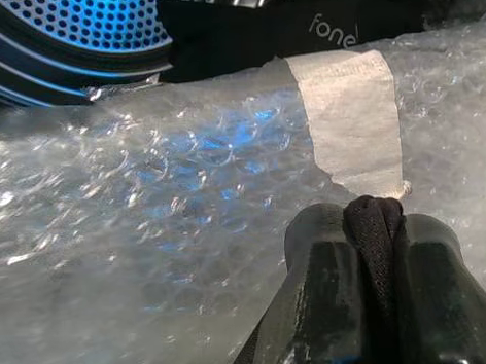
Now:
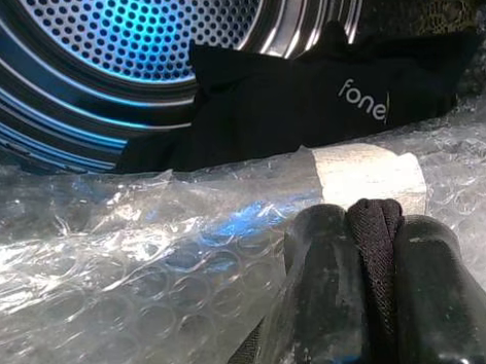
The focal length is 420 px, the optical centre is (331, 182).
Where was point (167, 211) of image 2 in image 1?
[158, 109]
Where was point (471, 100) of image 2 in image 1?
[437, 25]
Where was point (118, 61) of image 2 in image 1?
[86, 34]
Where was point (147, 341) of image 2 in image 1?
[154, 225]
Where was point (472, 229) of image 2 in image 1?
[441, 117]
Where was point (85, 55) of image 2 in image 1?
[48, 27]
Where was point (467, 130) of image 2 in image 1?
[429, 32]
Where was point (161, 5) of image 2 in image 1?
out of view
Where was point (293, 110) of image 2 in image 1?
[266, 50]
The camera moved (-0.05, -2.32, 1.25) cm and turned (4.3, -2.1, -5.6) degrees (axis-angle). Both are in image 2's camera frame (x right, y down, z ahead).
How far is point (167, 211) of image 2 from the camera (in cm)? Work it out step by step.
Same point in image 1: (158, 109)
Lens distortion: small
Without the rotation = (158, 109) rotated by (-4.3, 2.1, 5.6) degrees = (184, 127)
Parallax in y = 127 − 211 = -84 px
Pixels from centre = 127 − 182 = -55 px
Depth = (focal length × move down − pixels from centre × move ahead) / parallax = (420 × (-2.32) − (-55) × 1.25) / (-84) = (-974.4 − (-68.75)) / (-84) = -905.65 / (-84) = 10.8 cm
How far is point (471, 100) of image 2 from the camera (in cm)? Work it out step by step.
Same point in image 1: (437, 25)
Lens distortion: small
Without the rotation = (437, 25) rotated by (-4.3, 2.1, 5.6) degrees = (464, 70)
Parallax in y = 70 − 100 = -30 px
Pixels from centre = 70 − 182 = -112 px
Depth = (focal length × move down − pixels from centre × move ahead) / parallax = (420 × (-2.32) − (-112) × 1.25) / (-30) = (-974.4 − (-140)) / (-30) = -834.4 / (-30) = 27.8 cm
